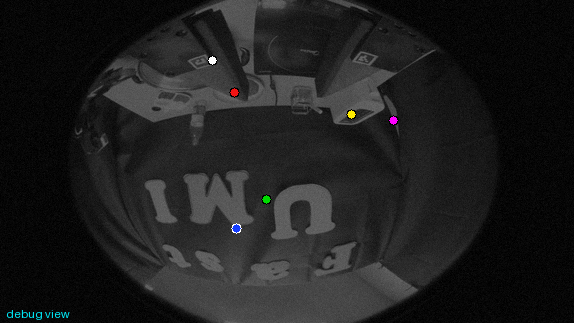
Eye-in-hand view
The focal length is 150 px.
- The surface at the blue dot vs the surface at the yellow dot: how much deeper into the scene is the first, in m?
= 0.171
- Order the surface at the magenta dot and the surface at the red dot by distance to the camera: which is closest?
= surface at the red dot
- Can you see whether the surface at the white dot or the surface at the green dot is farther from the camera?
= surface at the green dot
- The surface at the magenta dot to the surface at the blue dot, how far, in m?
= 1.227
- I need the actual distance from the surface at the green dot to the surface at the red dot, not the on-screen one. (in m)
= 0.623
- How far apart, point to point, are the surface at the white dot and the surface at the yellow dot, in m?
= 0.522
